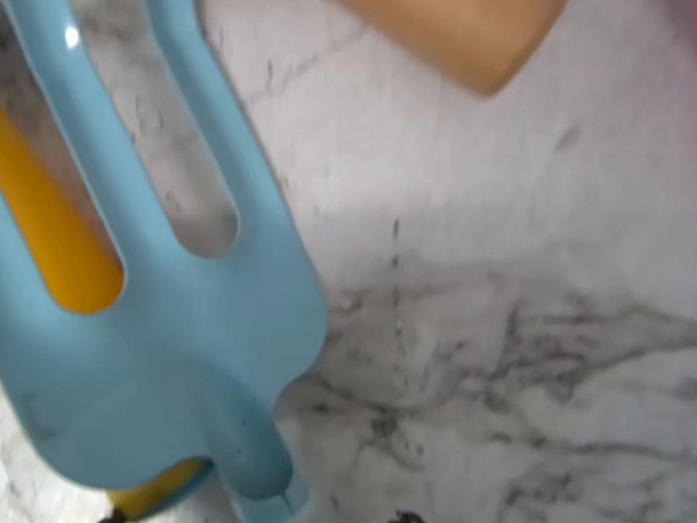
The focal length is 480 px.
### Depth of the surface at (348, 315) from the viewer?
Looks like 11.0 cm.

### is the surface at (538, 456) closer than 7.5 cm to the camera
no

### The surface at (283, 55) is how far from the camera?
Around 10.9 cm.

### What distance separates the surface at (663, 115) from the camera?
Somewhere near 11.4 cm.

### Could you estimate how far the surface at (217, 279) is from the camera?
Approximately 9.4 cm.

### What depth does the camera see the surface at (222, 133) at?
Looks like 10.2 cm.

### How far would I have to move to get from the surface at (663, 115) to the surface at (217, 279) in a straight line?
Somewhere around 9.7 cm.

